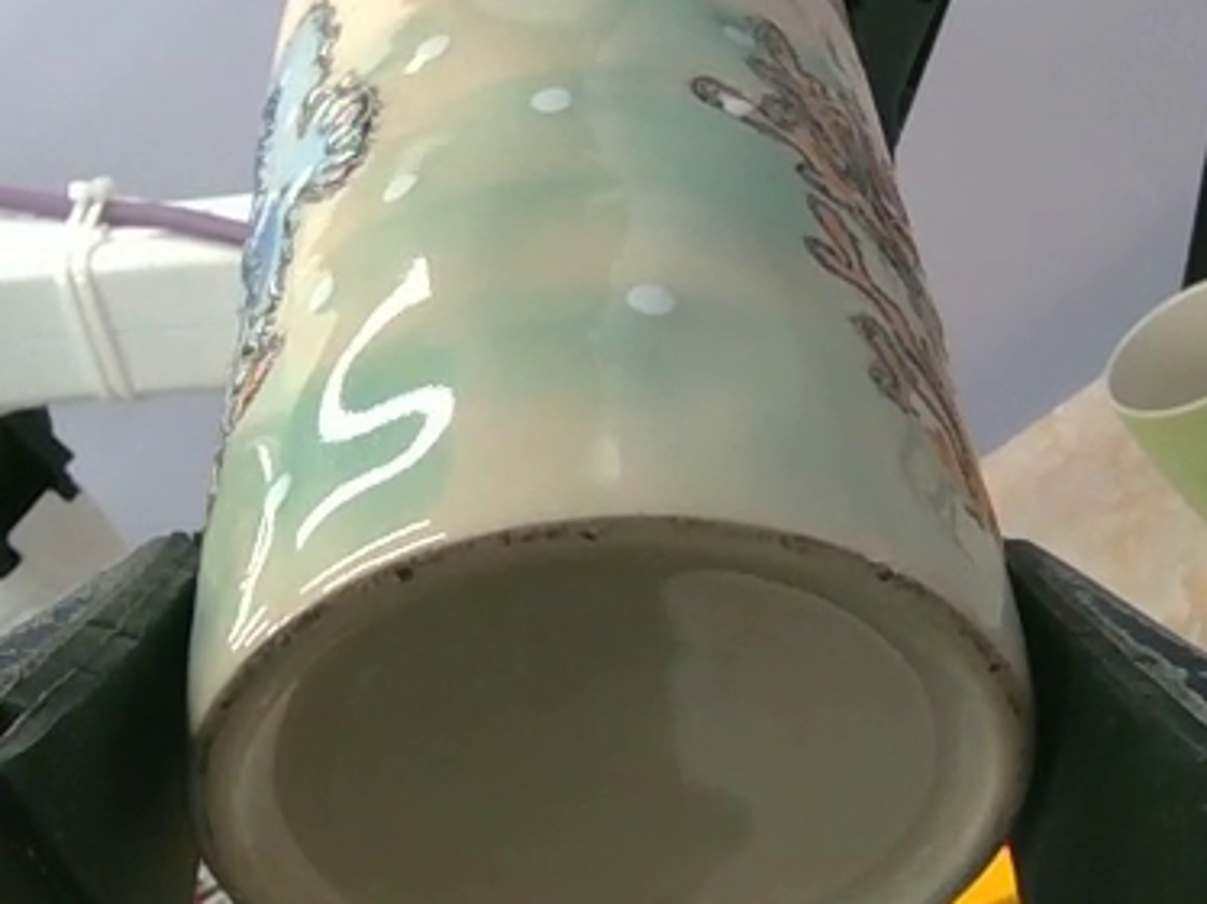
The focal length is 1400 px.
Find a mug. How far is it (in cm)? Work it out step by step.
Pixel: (608, 702)
Edge pixels: (227, 414), (956, 414)
Size in pixels = 956 − 227 = 729 px
Actual size ≈ 6.2 cm
Depth = focal length × actual size ÷ size in pixels = 1400 × 6.2 ÷ 729 = 11.9 cm
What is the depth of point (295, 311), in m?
0.121
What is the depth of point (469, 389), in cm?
10.2
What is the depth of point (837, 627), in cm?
10.3
